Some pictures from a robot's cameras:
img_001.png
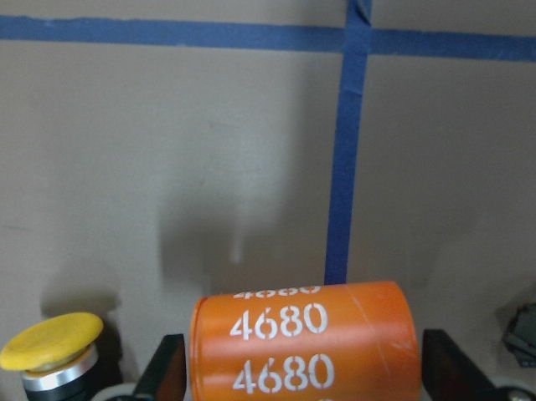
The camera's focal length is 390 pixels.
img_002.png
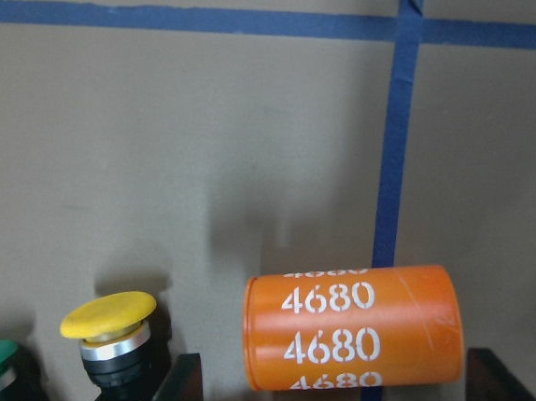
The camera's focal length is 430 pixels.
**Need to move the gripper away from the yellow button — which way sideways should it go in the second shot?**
right

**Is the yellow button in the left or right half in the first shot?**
left

